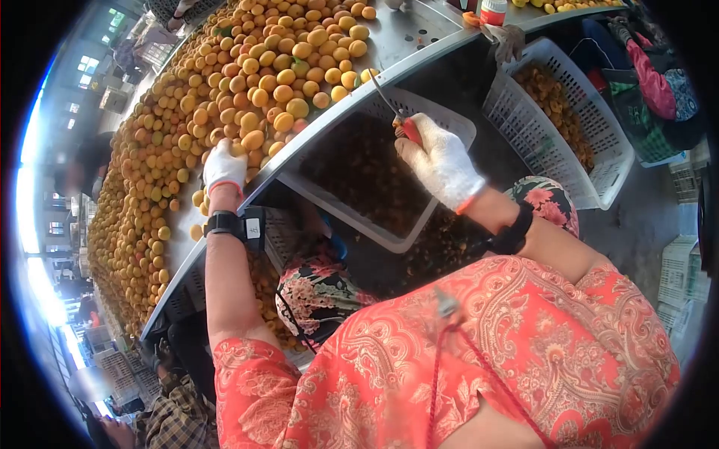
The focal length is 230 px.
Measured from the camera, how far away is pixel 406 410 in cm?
13.7

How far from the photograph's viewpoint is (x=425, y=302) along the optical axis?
9.95 inches

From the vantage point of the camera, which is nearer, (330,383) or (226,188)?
(330,383)

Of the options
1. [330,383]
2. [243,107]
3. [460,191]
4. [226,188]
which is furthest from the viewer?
[243,107]

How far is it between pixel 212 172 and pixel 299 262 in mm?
253

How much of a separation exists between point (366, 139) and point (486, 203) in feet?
1.811

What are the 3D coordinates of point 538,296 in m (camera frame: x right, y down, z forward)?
(0.156, 0.069, 0.158)

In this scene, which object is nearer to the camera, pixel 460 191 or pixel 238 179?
pixel 460 191

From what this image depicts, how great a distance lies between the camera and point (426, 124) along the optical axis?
255 millimetres

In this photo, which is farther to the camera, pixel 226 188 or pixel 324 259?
pixel 324 259

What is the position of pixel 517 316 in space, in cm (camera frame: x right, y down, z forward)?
(13.2, 8.4, 15.8)

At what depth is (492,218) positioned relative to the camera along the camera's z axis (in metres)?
0.238

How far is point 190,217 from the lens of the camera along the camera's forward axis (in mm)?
502

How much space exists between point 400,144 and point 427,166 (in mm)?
50

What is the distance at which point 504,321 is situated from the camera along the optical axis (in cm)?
16.2

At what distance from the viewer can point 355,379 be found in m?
0.182

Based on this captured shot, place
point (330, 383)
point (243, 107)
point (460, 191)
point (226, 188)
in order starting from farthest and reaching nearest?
point (243, 107) > point (226, 188) > point (460, 191) > point (330, 383)

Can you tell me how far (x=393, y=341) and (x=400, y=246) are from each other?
0.307m

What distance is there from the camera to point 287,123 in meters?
0.389

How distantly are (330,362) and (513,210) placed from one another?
272 millimetres

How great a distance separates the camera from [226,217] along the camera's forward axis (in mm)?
296

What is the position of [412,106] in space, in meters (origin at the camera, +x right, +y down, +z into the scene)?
(0.120, -0.300, 0.542)

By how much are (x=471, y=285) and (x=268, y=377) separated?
230 mm
